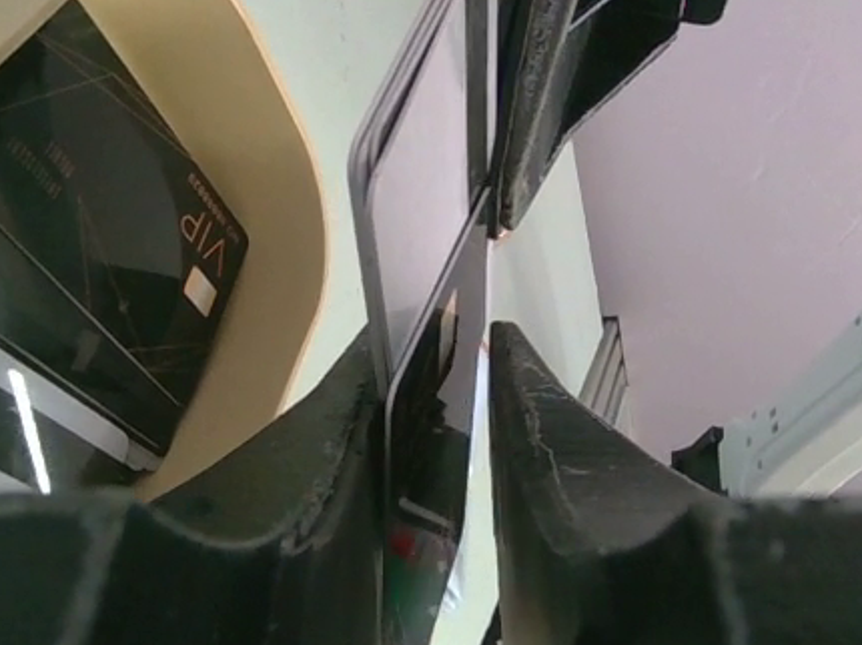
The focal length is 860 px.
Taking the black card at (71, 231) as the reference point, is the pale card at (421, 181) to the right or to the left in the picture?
Right.
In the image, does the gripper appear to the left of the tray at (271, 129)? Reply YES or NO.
NO.
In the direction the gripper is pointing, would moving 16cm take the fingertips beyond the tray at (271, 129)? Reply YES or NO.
YES.
